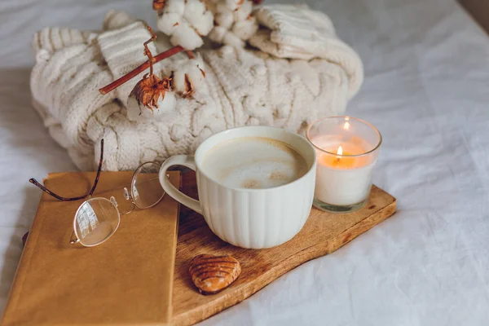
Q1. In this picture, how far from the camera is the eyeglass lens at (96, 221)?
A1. 64 centimetres

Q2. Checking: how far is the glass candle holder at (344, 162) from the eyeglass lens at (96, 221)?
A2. 22 centimetres

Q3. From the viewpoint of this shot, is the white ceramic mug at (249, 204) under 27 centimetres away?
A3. no

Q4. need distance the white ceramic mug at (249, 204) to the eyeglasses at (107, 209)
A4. 14 centimetres

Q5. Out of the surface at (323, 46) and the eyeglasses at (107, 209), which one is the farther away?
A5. the surface at (323, 46)

